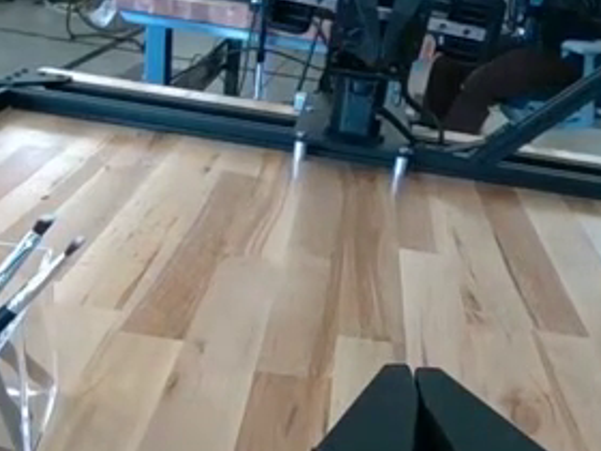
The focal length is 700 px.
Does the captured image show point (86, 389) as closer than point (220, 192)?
Yes

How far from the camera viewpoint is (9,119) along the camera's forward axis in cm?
73.4

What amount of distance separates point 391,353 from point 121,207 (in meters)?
0.264

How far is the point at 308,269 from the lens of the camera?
50.6cm

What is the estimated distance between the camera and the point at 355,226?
1.939 feet

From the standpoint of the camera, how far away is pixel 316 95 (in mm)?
814

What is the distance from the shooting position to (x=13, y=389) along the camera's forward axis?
12.71 inches

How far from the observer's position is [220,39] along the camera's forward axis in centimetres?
177.9

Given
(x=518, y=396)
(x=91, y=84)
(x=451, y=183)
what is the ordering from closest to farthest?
(x=518, y=396)
(x=451, y=183)
(x=91, y=84)

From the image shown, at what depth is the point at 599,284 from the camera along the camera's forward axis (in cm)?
53.9

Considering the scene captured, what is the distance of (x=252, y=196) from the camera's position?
625 mm

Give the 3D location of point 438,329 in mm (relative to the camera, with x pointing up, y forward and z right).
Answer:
(-69, 449, 92)

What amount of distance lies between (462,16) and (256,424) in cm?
40.0

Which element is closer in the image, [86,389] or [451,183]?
[86,389]

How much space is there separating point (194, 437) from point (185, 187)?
1.056 ft

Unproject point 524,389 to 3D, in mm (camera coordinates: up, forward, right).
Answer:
(-97, 396, 133)

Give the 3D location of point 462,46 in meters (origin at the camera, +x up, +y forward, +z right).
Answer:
(0.152, 0.599, 0.140)

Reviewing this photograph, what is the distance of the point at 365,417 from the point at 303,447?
26.5 centimetres

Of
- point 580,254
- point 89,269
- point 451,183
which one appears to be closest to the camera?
point 89,269

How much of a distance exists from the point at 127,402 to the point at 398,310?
0.194 m

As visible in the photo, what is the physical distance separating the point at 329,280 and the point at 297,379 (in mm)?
122

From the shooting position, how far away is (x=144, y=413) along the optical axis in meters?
0.347

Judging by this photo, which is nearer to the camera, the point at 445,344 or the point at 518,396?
the point at 518,396
